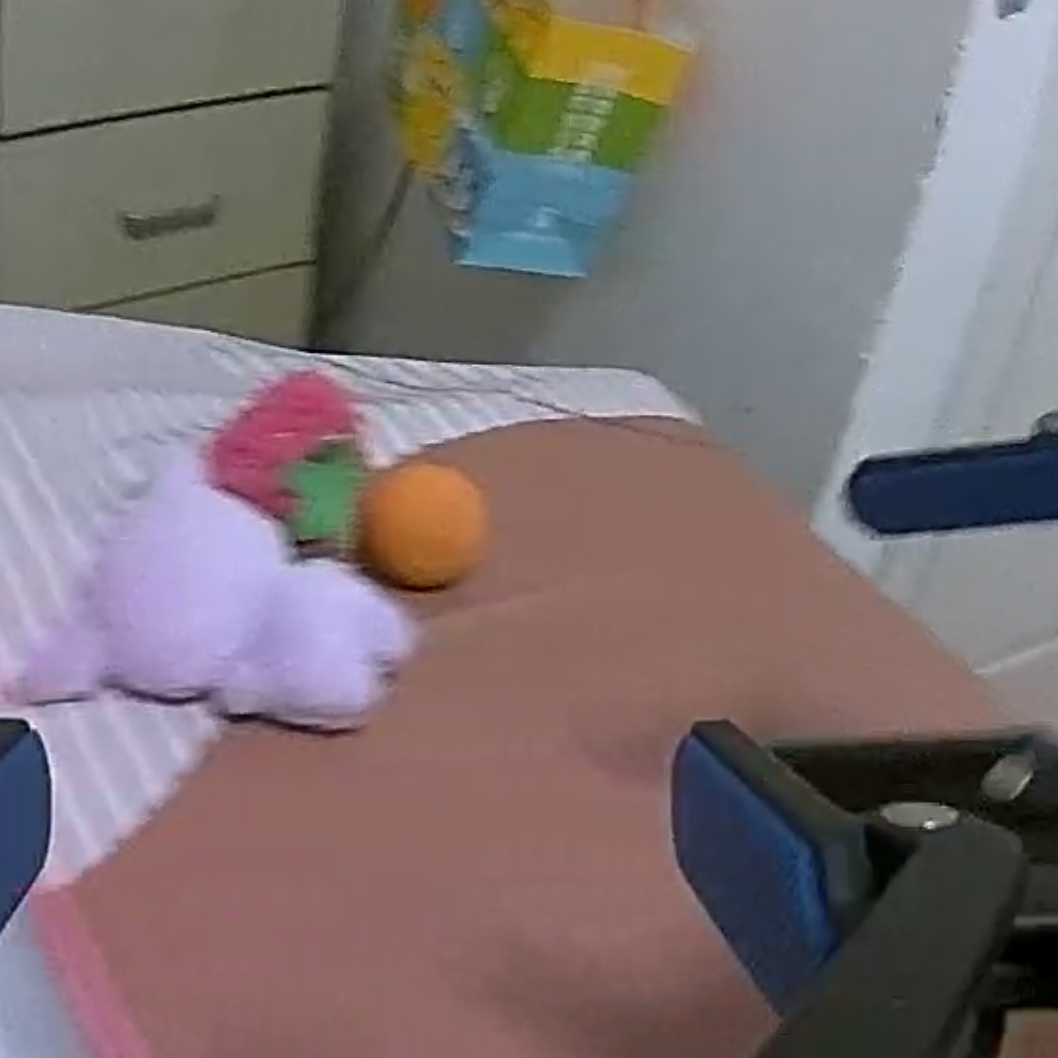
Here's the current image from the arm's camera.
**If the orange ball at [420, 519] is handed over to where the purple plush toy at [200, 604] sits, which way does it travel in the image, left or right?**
left

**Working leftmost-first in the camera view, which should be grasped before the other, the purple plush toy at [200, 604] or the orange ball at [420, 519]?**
the purple plush toy

